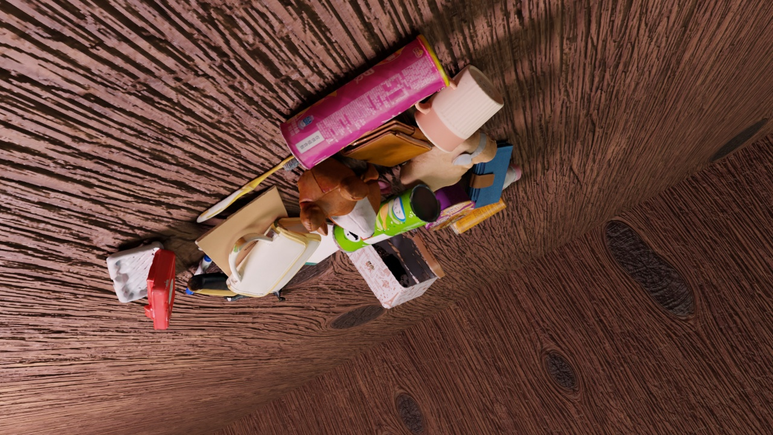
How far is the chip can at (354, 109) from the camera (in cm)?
69.6
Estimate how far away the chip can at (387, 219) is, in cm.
102.2
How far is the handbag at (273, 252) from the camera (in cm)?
96.9
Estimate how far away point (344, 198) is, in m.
0.839
